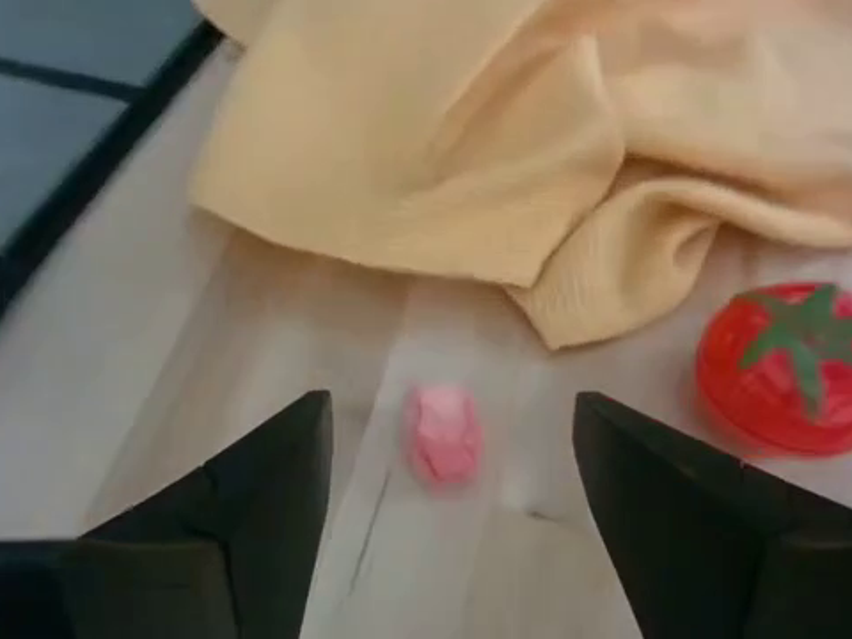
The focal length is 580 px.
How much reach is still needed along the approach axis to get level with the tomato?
54 millimetres.
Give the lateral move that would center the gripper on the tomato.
Right 100 millimetres.
